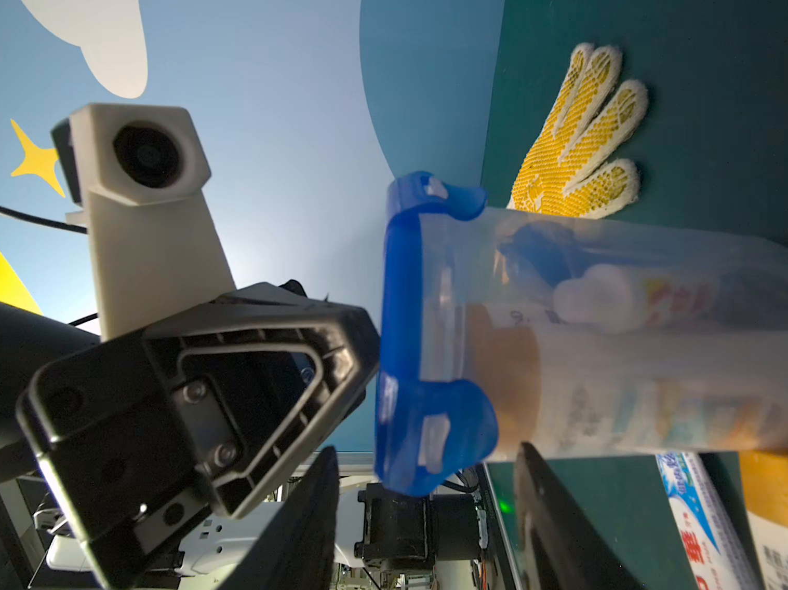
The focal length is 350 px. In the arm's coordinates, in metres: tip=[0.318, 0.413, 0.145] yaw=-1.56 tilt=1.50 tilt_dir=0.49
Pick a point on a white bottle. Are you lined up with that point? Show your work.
White bottle: at (649, 389)
Where the gripper would land if lowered straight down: (420, 470)
Offset right in the image ≈ 0.023 m
Offset up in the image ≈ 0.016 m
Image right, in the arm's axes = (cos(yaw), sin(yaw)) = (cos(-1.56), sin(-1.56)) = (0.011, -1.000)
Image up, in the arm's axes = (-sin(yaw), cos(yaw)) = (1.000, 0.011)
Move = offset right × image right + offset up × image up = 0.023 × (0.011, -1.000) + 0.016 × (1.000, 0.011) = (0.016, -0.023) m
New position = tip + move = (0.318, 0.413) + (0.016, -0.023) = (0.334, 0.390) m
Distance to move = √(0.016² + (-0.023)²) = 0.028 m
Lined up (within 0.02 m)? 0.028 ≥ 0.02, so no
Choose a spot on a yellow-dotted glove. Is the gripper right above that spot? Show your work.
Yellow-dotted glove: at (583, 141)
Where the gripper would land if lowered straight down: (420, 470)
Offset right in the image ≈ -0.029 m (measured in the arm's xy plane; from this camera angle, the point appears right of the landing spot)
Offset up in the image ≈ 0.206 m
Image right, in the arm's axes = (cos(yaw), sin(yaw)) = (cos(-1.56), sin(-1.56)) = (0.011, -1.000)
Image up, in the arm's axes = (-sin(yaw), cos(yaw)) = (1.000, 0.011)
Move = offset right × image right + offset up × image up = -0.029 × (0.011, -1.000) + 0.206 × (1.000, 0.011) = (0.206, 0.031) m
New position = tip + move = (0.318, 0.413) + (0.206, 0.031) = (0.524, 0.444) m
Distance to move = √(0.206² + 0.031²) = 0.208 m
Lined up (within 0.02 m)? 0.208 ≥ 0.02, so no
